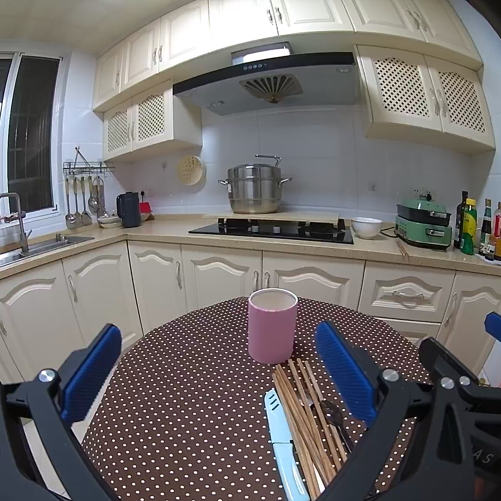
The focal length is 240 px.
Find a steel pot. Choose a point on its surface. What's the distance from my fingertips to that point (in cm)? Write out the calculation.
Where the fingertips would meet: at (217, 319), depth: about 13.1 cm
Steel pot: at (253, 185), depth: about 109.3 cm
Forward = object depth - fingertip depth = 109.3 - 13.1 = 96.2 cm
Right of the fingertips: about 17.2 cm
Down from the fingertips: about -38.3 cm
Distance = sqrt(forward^2 + right^2 + down^2) = sqrt(96.2^2 + 17.2^2 + (-38.3)^2) = 105.0 cm
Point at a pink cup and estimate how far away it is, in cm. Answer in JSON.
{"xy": [272, 340], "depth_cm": 35.4}
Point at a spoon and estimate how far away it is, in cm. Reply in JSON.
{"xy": [71, 221], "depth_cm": 149.9}
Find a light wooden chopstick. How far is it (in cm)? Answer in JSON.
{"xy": [315, 383], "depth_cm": 30.4}
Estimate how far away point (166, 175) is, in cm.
178.1
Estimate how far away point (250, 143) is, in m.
1.390
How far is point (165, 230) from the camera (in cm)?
129.6
